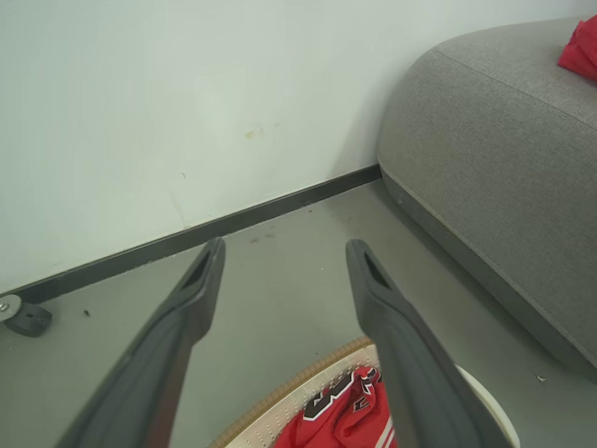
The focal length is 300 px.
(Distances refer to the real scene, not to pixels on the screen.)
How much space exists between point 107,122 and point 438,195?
20.00 inches

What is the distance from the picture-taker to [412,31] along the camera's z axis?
51.2 centimetres

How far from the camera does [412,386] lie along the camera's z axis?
0.221 ft

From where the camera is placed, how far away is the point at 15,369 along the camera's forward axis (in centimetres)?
42.3

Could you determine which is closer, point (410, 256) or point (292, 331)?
point (292, 331)

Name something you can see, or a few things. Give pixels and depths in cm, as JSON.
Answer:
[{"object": "basket", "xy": [290, 392], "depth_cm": 30.7}, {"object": "jersey", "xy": [346, 416], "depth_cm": 33.6}]

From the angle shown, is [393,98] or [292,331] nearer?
[292,331]

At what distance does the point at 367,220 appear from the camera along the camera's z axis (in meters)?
0.66

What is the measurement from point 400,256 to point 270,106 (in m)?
0.38

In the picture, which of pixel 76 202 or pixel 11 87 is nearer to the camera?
pixel 11 87

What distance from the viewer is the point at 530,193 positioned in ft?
1.25

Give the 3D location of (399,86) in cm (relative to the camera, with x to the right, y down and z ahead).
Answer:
(17.9, -24.3, 53.7)

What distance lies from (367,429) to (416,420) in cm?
33.1

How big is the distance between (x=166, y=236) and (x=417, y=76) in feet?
1.70

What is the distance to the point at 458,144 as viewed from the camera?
1.475 feet

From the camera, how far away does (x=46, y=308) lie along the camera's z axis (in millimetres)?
489

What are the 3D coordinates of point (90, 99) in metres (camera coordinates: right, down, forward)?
(-0.254, -0.153, 0.353)

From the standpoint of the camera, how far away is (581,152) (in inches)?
13.11
